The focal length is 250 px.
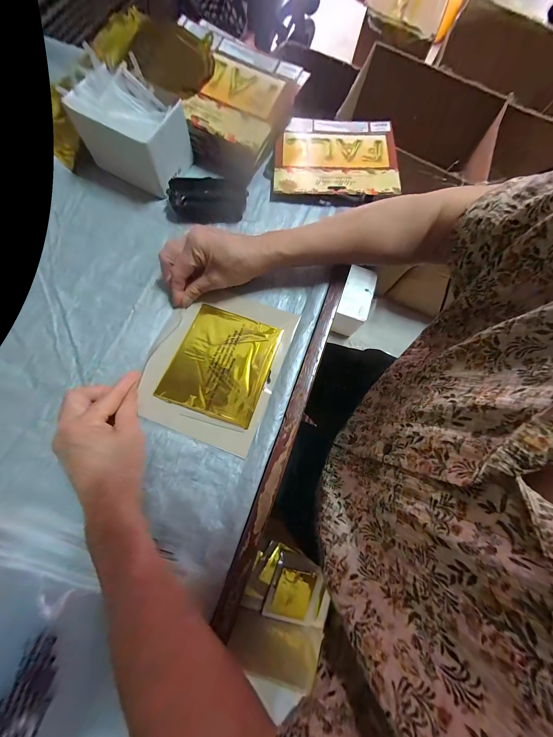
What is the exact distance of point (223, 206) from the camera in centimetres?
38.4

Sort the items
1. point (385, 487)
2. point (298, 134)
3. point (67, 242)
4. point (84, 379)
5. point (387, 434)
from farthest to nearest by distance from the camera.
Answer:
1. point (298, 134)
2. point (67, 242)
3. point (84, 379)
4. point (387, 434)
5. point (385, 487)

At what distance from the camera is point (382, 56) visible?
795 mm

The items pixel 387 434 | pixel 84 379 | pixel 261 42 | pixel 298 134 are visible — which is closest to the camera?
pixel 387 434

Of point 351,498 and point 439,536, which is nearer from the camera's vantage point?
point 439,536

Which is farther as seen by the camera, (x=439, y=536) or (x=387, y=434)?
(x=387, y=434)

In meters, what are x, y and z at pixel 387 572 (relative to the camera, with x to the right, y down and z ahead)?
(0.091, 0.167, 0.208)

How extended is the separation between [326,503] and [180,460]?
0.596 feet

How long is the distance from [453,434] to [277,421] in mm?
178

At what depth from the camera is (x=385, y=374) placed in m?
0.393

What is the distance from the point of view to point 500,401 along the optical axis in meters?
0.189

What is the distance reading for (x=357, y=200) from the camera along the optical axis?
0.396 m

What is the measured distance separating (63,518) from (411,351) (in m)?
0.484

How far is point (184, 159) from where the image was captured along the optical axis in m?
0.383

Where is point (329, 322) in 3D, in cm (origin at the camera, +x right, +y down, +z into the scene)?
(7.1, -6.2, 34.2)

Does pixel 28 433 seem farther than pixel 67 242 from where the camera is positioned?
No

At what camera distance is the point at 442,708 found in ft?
0.444

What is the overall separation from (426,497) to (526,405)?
97 millimetres

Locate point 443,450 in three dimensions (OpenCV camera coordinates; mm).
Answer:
(138, 67, 210)

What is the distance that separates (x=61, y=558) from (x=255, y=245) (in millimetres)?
393

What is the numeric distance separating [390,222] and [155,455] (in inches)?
15.14

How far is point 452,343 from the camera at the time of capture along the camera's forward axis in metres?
0.318

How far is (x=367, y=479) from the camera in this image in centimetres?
29.1
